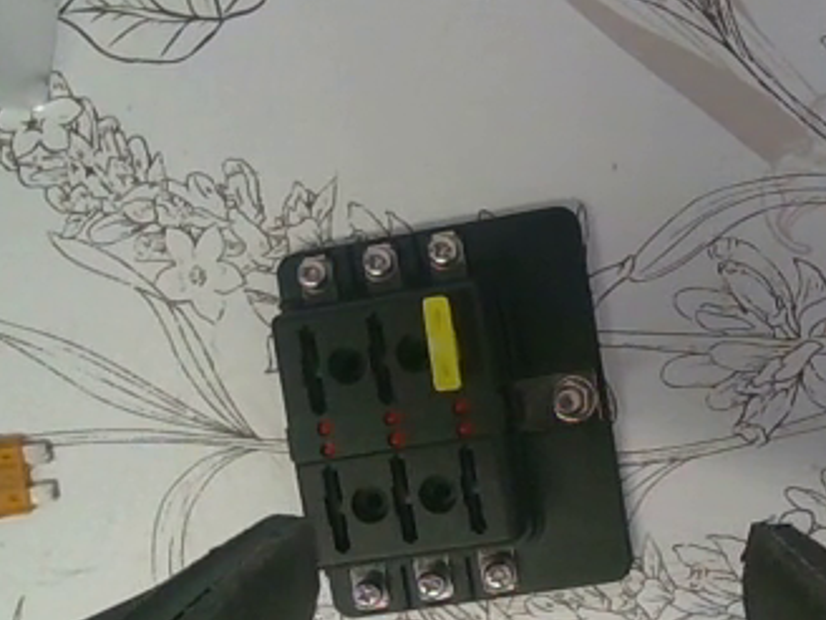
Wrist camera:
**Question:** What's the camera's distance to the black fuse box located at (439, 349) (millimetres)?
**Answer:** approx. 200 millimetres

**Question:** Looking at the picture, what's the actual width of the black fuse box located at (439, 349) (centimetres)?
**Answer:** approx. 6.9 centimetres

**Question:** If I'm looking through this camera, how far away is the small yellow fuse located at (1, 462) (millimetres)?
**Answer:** approx. 239 millimetres

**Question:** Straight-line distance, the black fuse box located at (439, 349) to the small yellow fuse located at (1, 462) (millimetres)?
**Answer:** approx. 120 millimetres

